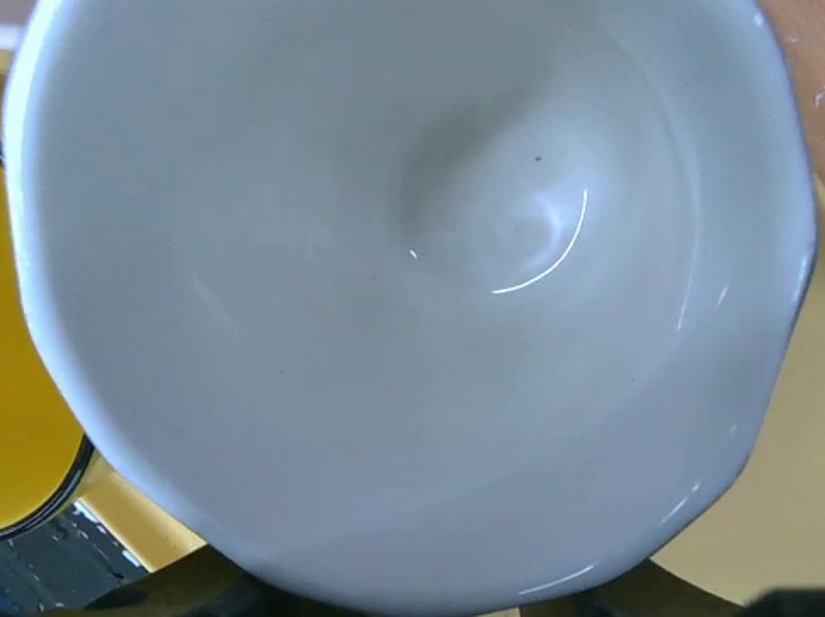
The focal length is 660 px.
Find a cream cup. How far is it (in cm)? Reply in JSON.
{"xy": [414, 277], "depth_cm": 10.1}
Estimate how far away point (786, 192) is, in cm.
7.8
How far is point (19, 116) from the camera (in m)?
0.07
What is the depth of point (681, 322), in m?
0.08
